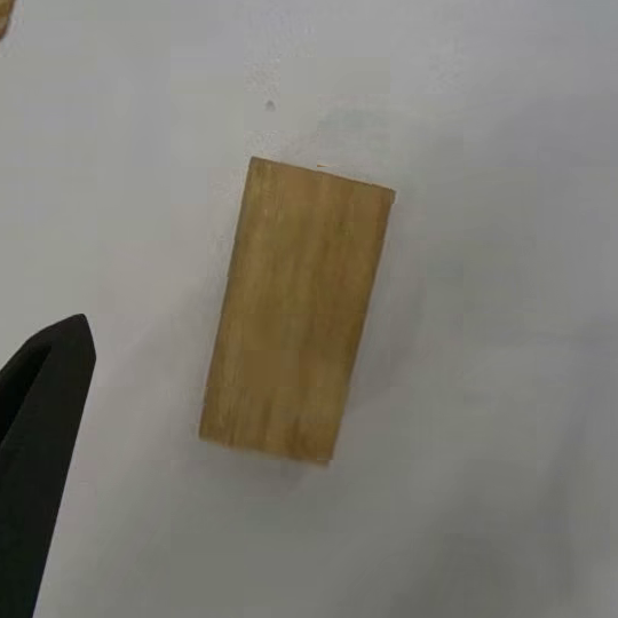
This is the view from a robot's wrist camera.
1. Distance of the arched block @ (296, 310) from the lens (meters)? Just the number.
0.154
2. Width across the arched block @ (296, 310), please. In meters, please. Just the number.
0.030
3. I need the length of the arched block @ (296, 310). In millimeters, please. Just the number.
61
